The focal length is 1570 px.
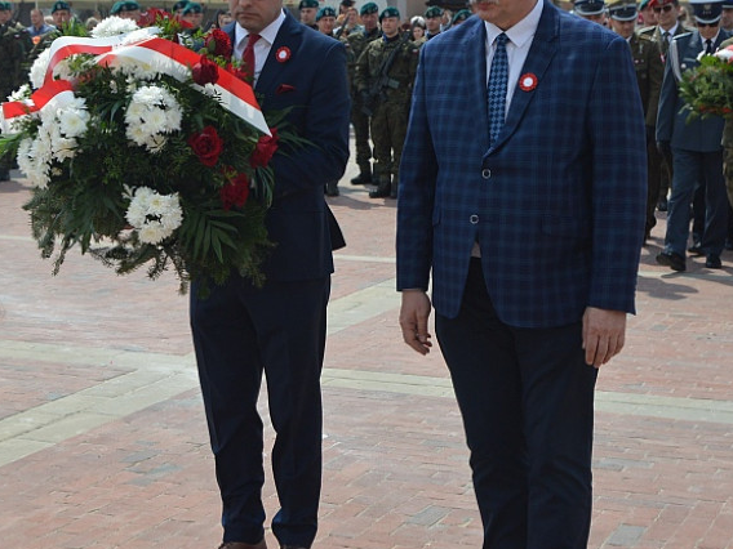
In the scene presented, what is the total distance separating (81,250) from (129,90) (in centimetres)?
49

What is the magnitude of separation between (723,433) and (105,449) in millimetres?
2719

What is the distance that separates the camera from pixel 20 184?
17406mm

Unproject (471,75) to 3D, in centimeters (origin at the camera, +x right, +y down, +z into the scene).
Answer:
(30, -56, 443)

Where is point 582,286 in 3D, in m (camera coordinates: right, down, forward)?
(0.59, 0.03, 4.35)

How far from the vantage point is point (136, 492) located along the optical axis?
6.03 meters

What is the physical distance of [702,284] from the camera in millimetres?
11300

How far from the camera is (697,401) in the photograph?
767 centimetres

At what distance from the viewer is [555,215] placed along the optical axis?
4.30 metres

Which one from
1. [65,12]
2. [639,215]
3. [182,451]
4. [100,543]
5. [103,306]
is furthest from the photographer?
[65,12]

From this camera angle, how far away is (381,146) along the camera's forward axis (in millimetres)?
17015

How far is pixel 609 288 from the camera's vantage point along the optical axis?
4244 mm

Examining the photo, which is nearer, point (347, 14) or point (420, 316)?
point (420, 316)

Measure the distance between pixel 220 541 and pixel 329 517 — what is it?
479 mm

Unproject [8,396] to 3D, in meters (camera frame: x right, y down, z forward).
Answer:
(-1.74, 0.59, 7.55)

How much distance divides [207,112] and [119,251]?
0.52 meters

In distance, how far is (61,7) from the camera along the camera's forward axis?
76.1 feet

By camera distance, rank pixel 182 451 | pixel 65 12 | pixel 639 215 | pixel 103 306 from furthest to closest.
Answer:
pixel 65 12
pixel 103 306
pixel 182 451
pixel 639 215

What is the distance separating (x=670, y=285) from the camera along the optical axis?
1125 cm

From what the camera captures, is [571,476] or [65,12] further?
[65,12]

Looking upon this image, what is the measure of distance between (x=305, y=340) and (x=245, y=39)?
98cm

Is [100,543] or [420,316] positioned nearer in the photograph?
[420,316]

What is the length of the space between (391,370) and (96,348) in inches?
67.2
